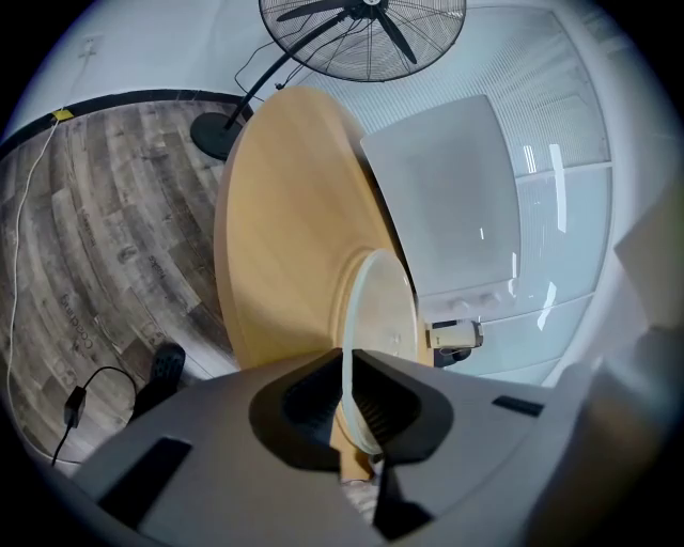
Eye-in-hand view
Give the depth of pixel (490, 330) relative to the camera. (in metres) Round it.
1.11 metres.
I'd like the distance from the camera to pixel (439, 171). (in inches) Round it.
9 inches.
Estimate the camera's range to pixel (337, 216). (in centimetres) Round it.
16 centimetres.
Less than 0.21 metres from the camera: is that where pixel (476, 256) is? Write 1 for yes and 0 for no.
0
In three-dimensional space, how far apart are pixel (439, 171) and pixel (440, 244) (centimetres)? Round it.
13 centimetres.
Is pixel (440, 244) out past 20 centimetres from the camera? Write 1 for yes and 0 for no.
1
